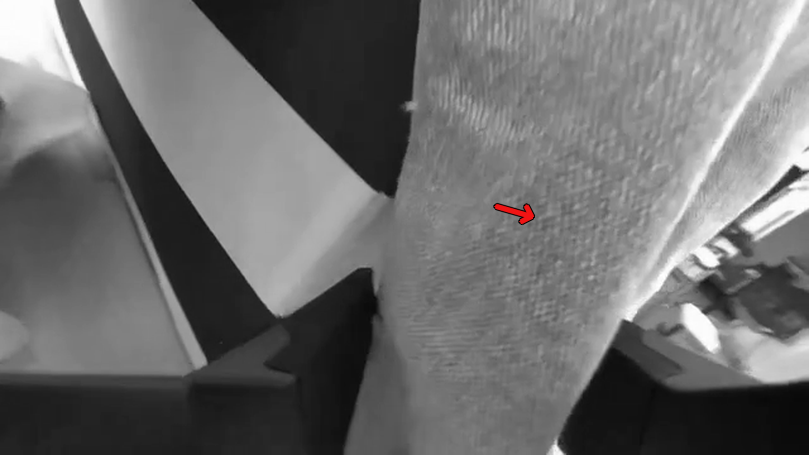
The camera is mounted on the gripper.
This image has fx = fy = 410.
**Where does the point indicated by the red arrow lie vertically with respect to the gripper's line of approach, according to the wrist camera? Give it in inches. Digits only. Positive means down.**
-1.3

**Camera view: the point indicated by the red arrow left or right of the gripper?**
right

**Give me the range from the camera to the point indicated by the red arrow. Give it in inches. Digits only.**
2.6

